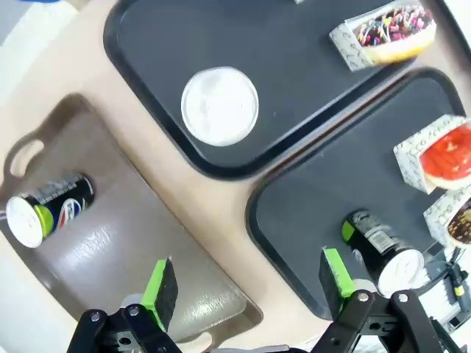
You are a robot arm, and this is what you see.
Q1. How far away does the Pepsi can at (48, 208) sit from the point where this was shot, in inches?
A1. I'd say 8 in.

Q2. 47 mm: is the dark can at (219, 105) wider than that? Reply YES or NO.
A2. YES

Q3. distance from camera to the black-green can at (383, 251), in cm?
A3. It's about 22 cm away.

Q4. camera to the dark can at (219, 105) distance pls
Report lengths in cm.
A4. The dark can at (219, 105) sits about 28 cm away.

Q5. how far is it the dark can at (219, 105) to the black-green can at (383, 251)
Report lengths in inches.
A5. About 9 in apart.

